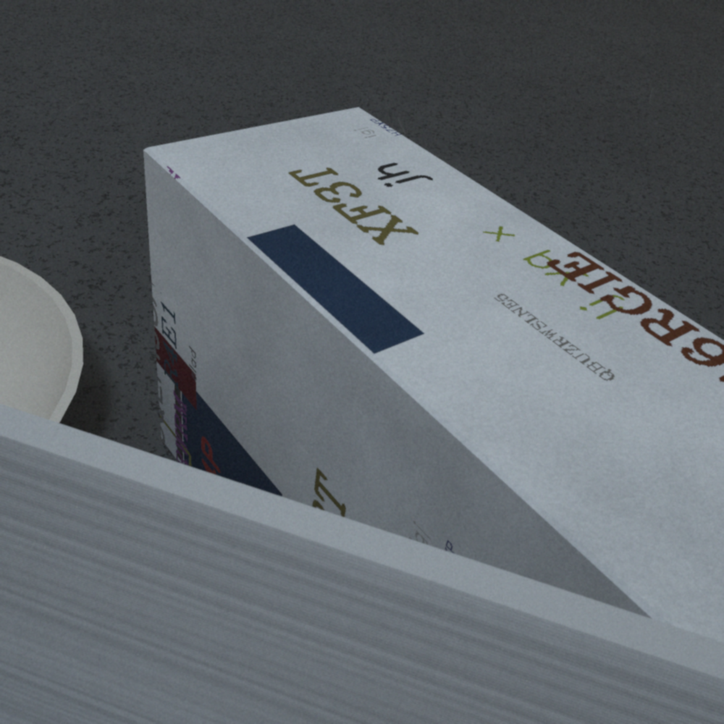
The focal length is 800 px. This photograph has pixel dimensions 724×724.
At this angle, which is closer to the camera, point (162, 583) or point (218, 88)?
point (162, 583)

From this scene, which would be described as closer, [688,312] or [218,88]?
[688,312]

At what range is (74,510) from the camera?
102 millimetres

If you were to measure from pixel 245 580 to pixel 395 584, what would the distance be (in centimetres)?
2.0

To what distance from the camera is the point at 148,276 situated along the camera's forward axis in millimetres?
330

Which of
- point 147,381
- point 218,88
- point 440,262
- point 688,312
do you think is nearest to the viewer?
point 440,262

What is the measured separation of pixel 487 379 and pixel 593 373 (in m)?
0.021

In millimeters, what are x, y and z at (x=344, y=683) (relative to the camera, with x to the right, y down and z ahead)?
(-2, 43, 106)

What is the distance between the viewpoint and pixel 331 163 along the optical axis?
201mm

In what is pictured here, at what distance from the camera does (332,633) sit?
3.94 inches

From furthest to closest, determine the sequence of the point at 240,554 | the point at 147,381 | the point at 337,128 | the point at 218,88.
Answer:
1. the point at 218,88
2. the point at 147,381
3. the point at 337,128
4. the point at 240,554

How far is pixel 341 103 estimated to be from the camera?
492 millimetres

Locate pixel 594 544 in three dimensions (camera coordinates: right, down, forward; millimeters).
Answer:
(34, 27, 117)

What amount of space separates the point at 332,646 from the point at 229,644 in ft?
0.054

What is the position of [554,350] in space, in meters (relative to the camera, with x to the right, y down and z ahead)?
(0.037, -0.002, 0.152)

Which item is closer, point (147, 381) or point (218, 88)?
point (147, 381)

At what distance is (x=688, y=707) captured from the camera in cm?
8.7

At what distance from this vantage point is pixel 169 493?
3.67 inches

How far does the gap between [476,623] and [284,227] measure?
107mm

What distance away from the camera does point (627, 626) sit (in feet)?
0.283

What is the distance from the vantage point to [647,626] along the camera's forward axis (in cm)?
8.7

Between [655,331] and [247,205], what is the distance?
0.300ft

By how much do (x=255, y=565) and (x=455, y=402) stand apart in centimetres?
5.3
